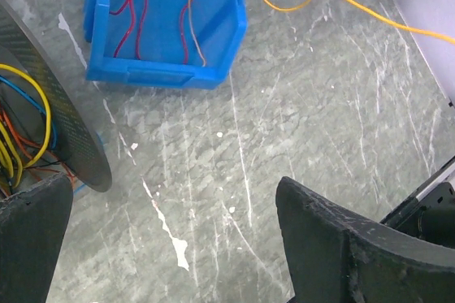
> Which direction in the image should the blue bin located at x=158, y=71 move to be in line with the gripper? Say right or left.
right
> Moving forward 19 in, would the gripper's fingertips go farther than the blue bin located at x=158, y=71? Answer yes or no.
yes
